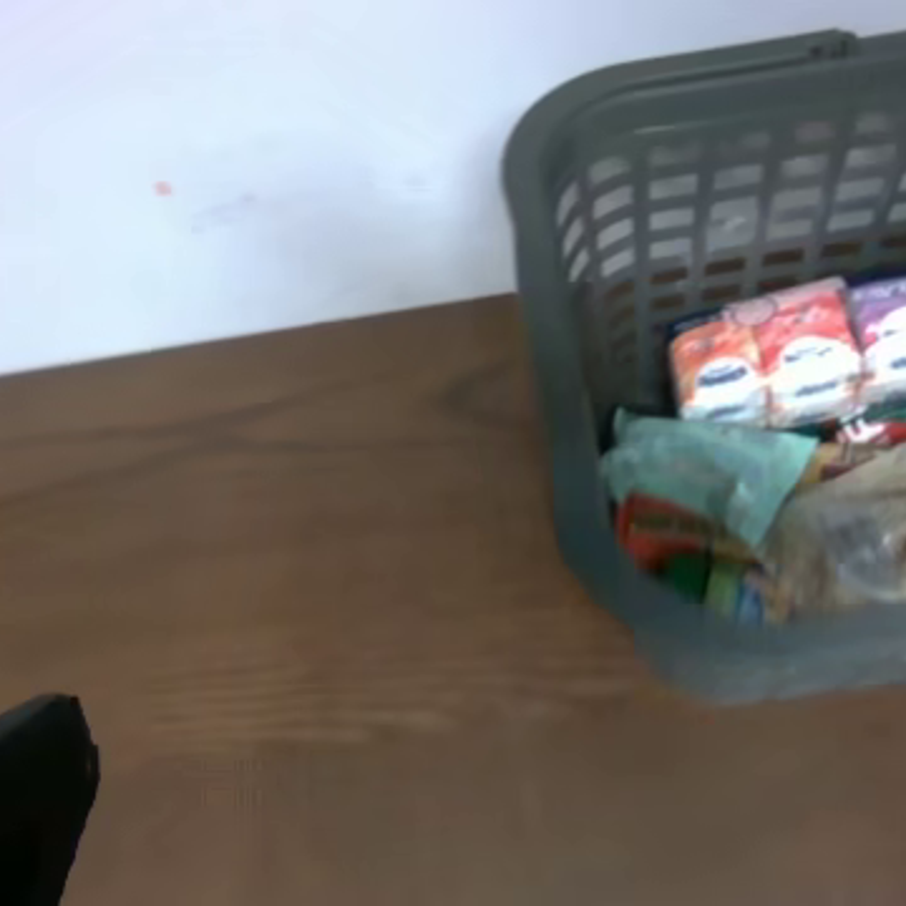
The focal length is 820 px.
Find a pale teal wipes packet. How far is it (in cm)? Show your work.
Location: (715, 466)
Edges: (616, 437), (785, 493)
Apparent size = √((785 - 616)² + (493 - 437)²) = 178 px
True size ≈ 10.7 cm
Depth = focal length × true size / apparent size = 820 × 10.7 / 178 = 49.3 cm
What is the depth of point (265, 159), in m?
0.57
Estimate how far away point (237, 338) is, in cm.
72.8
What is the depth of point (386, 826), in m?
0.51
